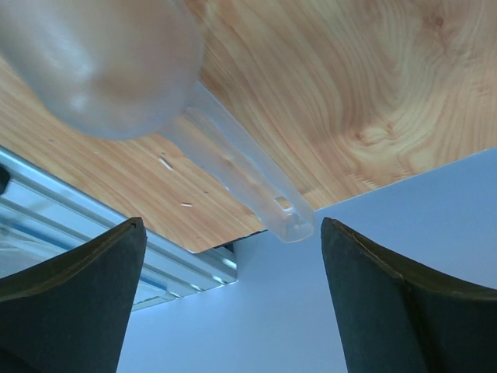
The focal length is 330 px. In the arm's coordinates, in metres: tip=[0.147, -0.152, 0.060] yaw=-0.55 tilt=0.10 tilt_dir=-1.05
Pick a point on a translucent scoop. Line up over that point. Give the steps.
Translucent scoop: at (104, 54)
Spot straight below the gripper: (214, 148)
Error right in the image ≈ -0.032 m
Error up in the image ≈ 0.071 m
Image right, in the arm's axes = (cos(yaw), sin(yaw)) = (cos(-0.55), sin(-0.55)) = (0.853, -0.523)
Image up, in the arm's axes = (-sin(yaw), cos(yaw)) = (0.523, 0.853)
Move = error right × image right + error up × image up = -0.032 × (0.853, -0.523) + 0.071 × (0.523, 0.853) = (0.010, 0.077) m
New position = tip + move = (0.147, -0.152) + (0.010, 0.077) = (0.157, -0.075) m
Distance to move = √(0.010² + 0.077²) = 0.078 m
Lined up before moving (within 0.02 m)? 0.078 ≥ 0.02, so no
